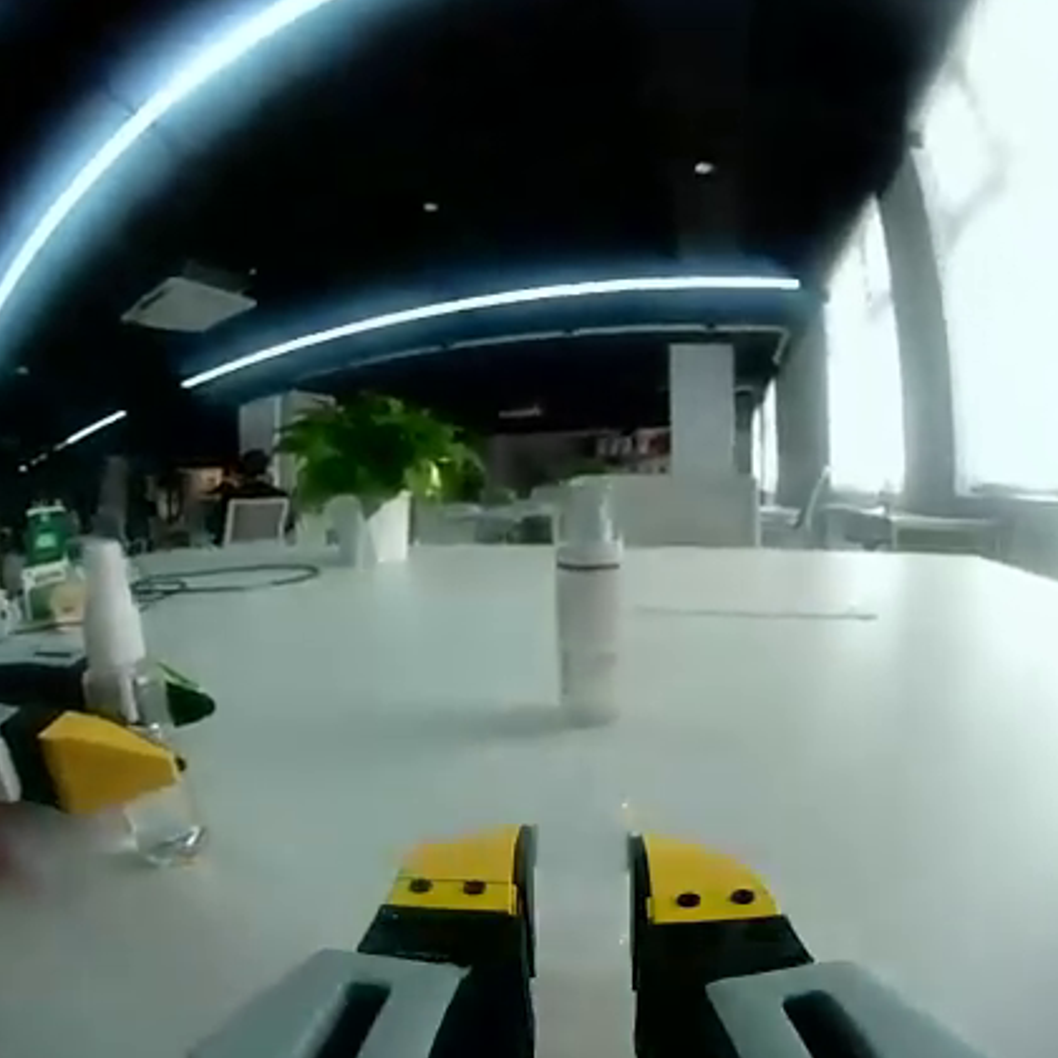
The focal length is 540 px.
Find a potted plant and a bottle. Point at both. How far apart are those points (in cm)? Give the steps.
Potted plant: pixel (374, 449), depth ≈ 80.6 cm
Bottle: pixel (588, 547), depth ≈ 25.7 cm
Difference in the image plane ≈ 41.9 cm
Depth difference = 80.6 - 25.7 = 54.9 cm
Total distance = √(difference in the image plane² + depth difference²) = √(41.9² + 54.9²) = 69.1 cm
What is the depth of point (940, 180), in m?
1.47
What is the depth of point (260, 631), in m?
0.45
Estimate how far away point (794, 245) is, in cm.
298.6
